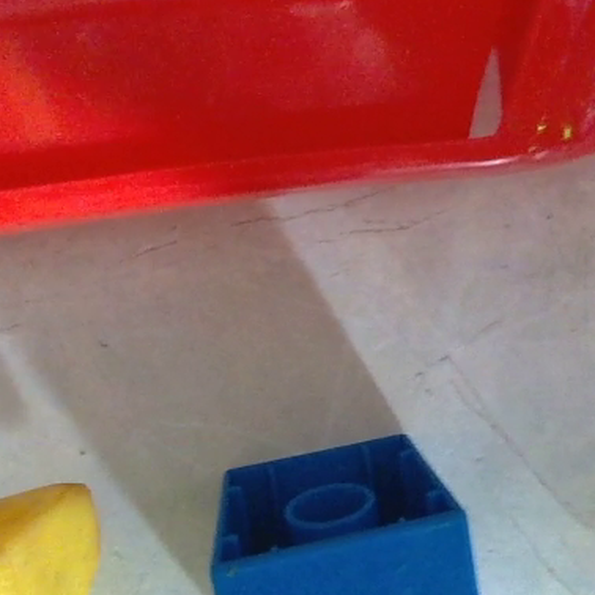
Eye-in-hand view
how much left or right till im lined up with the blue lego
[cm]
Left 0.1 centimetres
